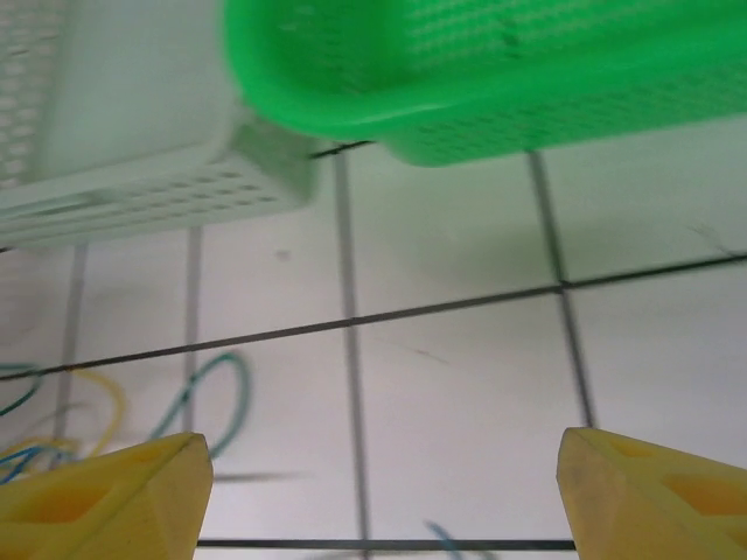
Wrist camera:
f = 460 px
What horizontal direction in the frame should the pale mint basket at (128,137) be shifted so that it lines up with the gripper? right
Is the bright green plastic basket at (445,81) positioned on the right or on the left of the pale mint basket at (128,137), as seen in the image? right
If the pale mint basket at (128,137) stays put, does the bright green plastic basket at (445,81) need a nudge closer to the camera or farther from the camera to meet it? farther
